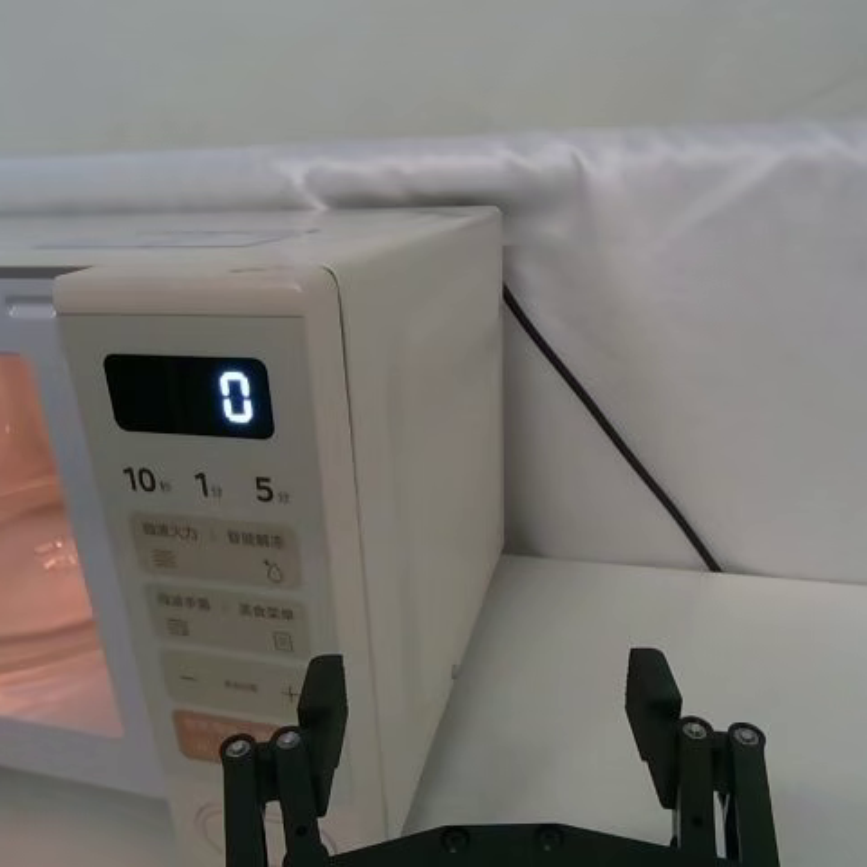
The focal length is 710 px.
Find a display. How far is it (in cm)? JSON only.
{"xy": [194, 396], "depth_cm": 20.4}
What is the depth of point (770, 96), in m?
0.487
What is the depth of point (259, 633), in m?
0.230
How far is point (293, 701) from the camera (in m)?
0.238
